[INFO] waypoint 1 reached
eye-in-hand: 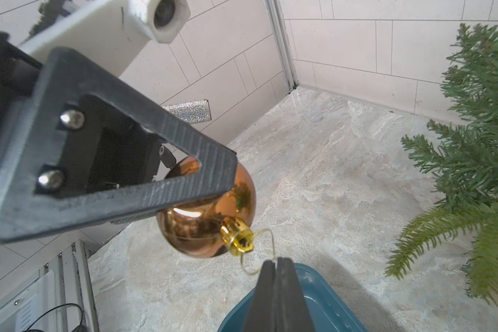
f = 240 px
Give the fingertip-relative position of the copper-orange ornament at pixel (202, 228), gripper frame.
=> Left by 3.3 cm, up by 0.4 cm and forward by 1.6 cm.
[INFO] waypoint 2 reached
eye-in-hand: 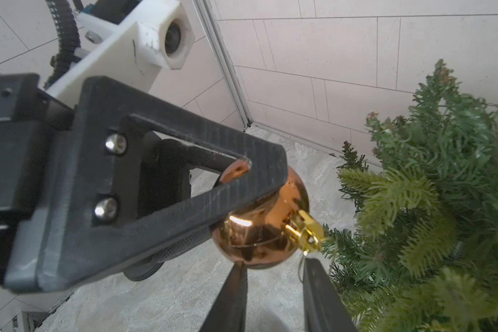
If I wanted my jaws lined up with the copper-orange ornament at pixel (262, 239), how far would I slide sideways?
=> Left by 0.6 cm.
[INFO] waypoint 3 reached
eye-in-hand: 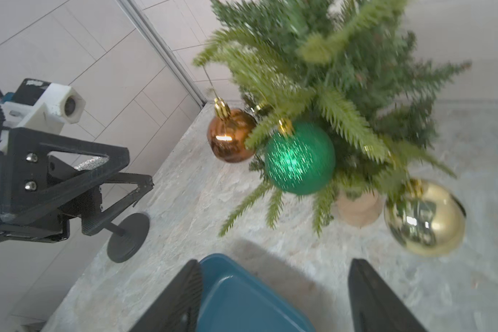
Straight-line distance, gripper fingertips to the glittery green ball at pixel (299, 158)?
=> 9.4 cm.
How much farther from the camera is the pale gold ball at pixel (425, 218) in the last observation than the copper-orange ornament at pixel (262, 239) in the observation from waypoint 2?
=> 8.4 cm.
